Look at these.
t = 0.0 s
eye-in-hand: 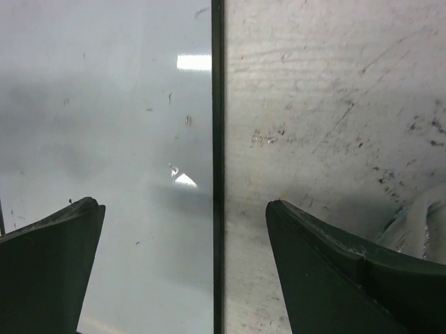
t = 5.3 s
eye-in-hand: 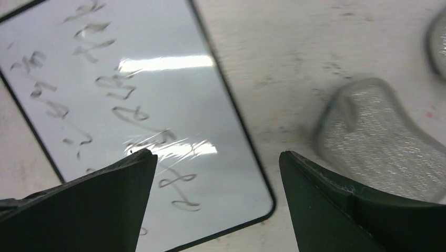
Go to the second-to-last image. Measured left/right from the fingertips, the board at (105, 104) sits 2.1 inches left.
